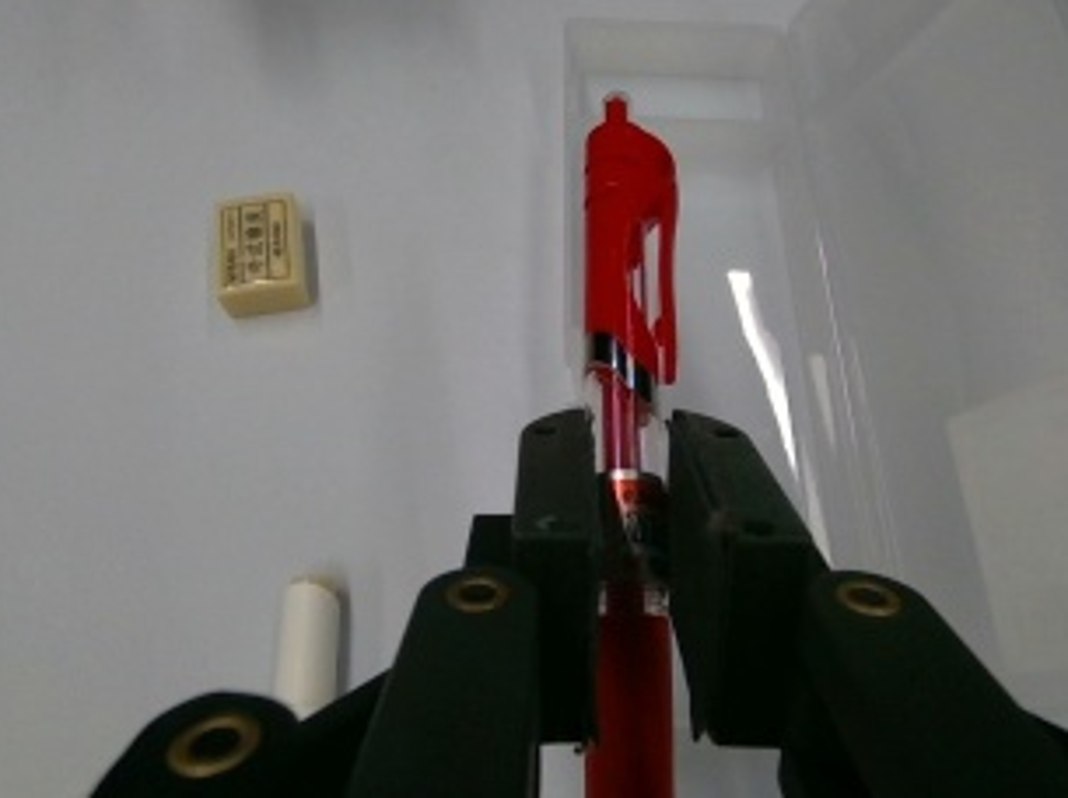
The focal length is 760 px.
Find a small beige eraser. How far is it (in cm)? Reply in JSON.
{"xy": [260, 257], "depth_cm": 20.9}
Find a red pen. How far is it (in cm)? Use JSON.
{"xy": [628, 159], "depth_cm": 11.2}
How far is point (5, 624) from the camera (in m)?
0.179
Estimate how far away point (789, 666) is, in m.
0.071
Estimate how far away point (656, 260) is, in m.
0.114
